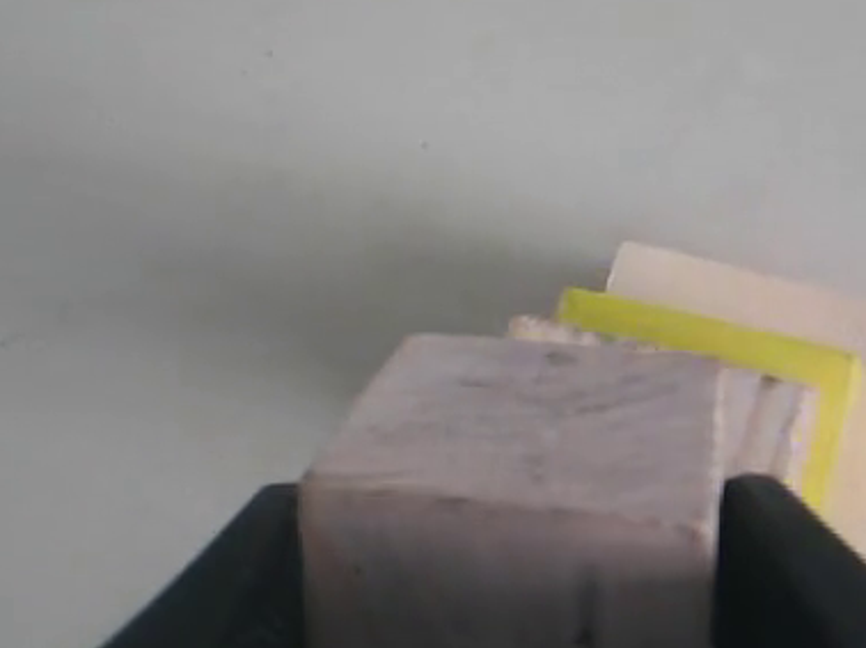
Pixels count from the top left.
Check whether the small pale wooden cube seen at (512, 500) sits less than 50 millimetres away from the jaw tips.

yes

